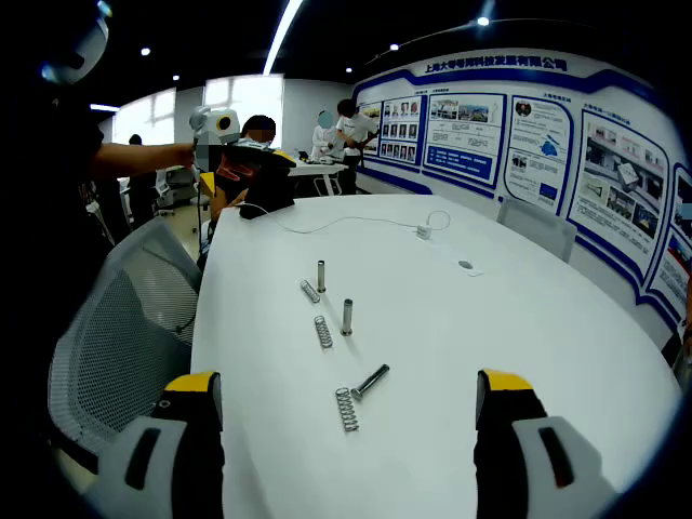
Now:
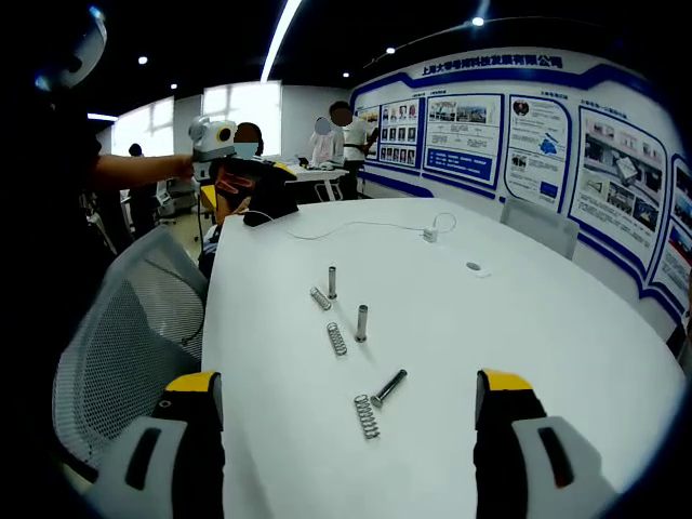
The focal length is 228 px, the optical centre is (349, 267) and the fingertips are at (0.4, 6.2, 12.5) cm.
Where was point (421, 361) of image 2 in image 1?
[407, 357]
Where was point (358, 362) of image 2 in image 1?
[343, 355]
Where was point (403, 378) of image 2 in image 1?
[385, 373]
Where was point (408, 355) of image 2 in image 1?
[393, 350]
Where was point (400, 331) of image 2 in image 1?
[386, 326]
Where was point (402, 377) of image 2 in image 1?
[384, 372]
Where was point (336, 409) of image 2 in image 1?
[320, 402]
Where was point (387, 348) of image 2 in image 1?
[372, 343]
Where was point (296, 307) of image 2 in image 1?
[287, 300]
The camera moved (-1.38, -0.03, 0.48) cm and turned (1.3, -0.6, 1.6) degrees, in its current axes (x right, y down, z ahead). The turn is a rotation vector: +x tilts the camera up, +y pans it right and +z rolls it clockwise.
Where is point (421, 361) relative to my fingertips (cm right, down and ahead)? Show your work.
Same point in image 1: (407, 357)
Lens distortion: too large to triangulate
Depth ≈ 27.9 cm
Right of the camera ≈ 9.6 cm
Down from the camera ≈ 12.7 cm
Offset = (right, down, depth) - fingertips = (9.6, 12.7, 27.9) - (0.4, 6.2, 12.5) = (9.2, 6.5, 15.4) cm
Between the fingers? no
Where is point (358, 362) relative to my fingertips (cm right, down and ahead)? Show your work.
Same point in image 1: (343, 355)
Lens distortion: too large to triangulate
Depth ≈ 27.8 cm
Right of the camera ≈ 1.1 cm
Down from the camera ≈ 12.3 cm
Offset = (right, down, depth) - fingertips = (1.1, 12.3, 27.8) - (0.4, 6.2, 12.5) = (0.7, 6.1, 15.3) cm
Between the fingers? no
